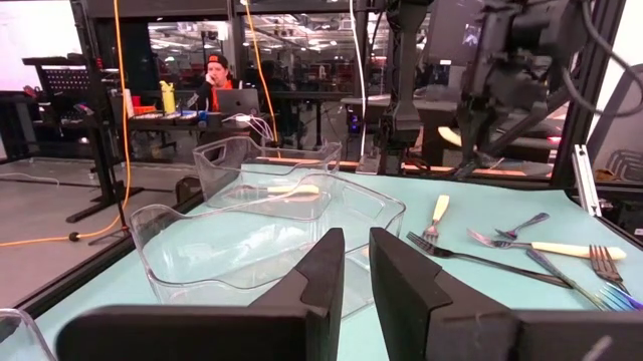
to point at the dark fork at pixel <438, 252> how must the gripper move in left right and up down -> 150 mm right and 191 mm down.
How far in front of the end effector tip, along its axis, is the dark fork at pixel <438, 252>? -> About 301 mm along the axis.
